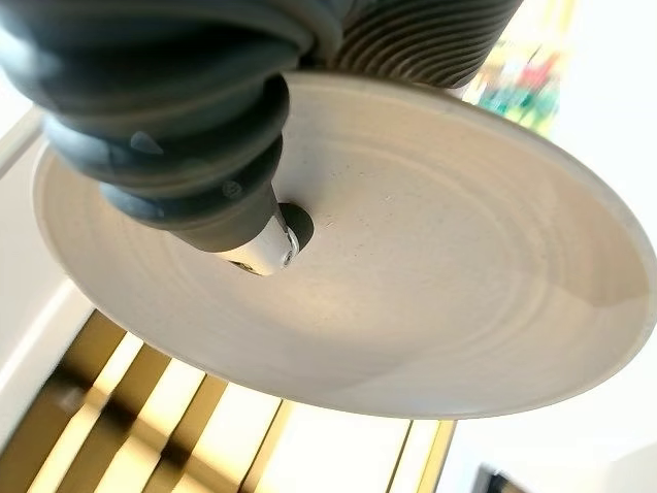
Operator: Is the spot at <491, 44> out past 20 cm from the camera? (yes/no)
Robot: No
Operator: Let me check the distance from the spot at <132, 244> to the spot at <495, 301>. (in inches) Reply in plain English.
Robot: The straight-line distance between the spot at <132, 244> and the spot at <495, 301> is 6.7 in.
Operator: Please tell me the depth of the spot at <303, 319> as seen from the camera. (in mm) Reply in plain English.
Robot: The range from the camera to the spot at <303, 319> is 200 mm.
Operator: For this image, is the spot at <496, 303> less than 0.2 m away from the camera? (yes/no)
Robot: Yes
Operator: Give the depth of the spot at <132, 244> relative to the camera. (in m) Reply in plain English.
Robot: The z-distance from the camera to the spot at <132, 244> is 0.151 m.
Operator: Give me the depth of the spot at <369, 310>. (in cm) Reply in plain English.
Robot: Relative to the camera, the spot at <369, 310> sits at a depth of 18.4 cm.
